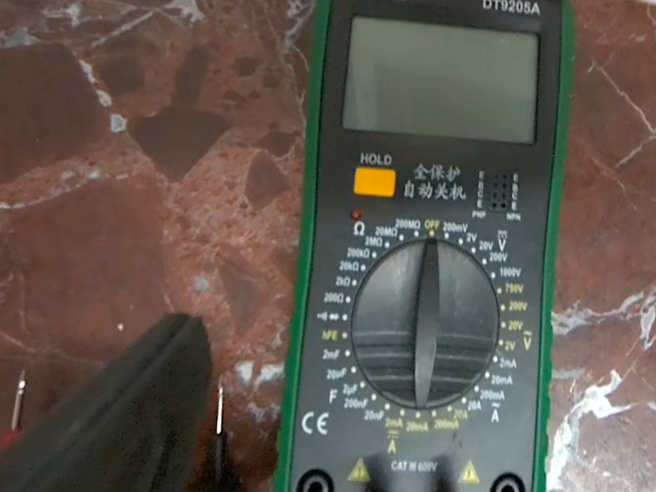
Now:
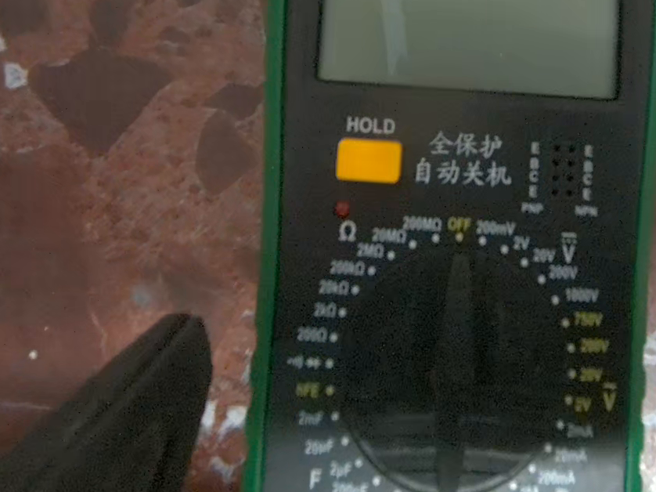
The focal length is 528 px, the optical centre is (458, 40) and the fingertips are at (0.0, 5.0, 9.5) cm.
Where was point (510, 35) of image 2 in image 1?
[466, 101]
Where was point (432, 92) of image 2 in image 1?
[416, 137]
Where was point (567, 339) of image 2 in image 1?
[501, 301]
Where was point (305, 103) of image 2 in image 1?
[333, 144]
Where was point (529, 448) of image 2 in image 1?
[475, 375]
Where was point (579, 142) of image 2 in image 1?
[510, 172]
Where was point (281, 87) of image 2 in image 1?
[318, 132]
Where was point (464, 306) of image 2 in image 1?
[434, 279]
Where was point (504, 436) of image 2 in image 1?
[458, 367]
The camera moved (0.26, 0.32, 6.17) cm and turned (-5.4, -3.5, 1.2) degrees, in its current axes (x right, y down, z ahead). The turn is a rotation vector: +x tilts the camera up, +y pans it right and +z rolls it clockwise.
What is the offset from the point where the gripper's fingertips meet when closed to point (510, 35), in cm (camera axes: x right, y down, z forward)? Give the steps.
Same point in image 1: (466, 101)
Lens distortion: small, but non-square pixels can throw off triangulation
Estimated depth: about 11.0 cm
Right of the camera = (x - centre x) * depth / focal length = (510 - 458) * 11.0 / 528 = 1.1 cm
Down from the camera = (y - centre y) * depth / focal length = (35 - 40) * 11.0 / 528 = -0.1 cm
From the fingertips = (right, down, depth) - fingertips = (1.1, -0.1, 11.0) - (0.0, 5.0, 9.5) = (1.1, -5.1, 1.5) cm
Is that point where the fingertips would close? no
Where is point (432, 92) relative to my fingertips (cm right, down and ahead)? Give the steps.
Same point in image 1: (416, 137)
Lens distortion: small
Without the rotation = (416, 137) rotated by (5.4, 3.5, -1.2) degrees = (450, 87)
Parallax in x = 450 - 432 = 18 px
Pixels from centre = 450 - 458 = -8 px
Depth = (focal length * move right - pixels from centre * move ahead) / parallax = (528 * 0.26 - (-8) * 6.17) / 18 = (137.28 - (-49.36)) / 18 = 186.64 / 18 = 10.4 cm
Right of the camera = (x - centre x) * depth / focal length = (432 - 458) * 10.4 / 528 = -0.5 cm
Down from the camera = (y - centre y) * depth / focal length = (92 - 40) * 10.4 / 528 = 1.0 cm
From the fingertips = (right, down, depth) - fingertips = (-0.5, 1.0, 10.4) - (0.0, 5.0, 9.5) = (-0.5, -4.0, 0.9) cm
Is that point where the fingertips would close? no
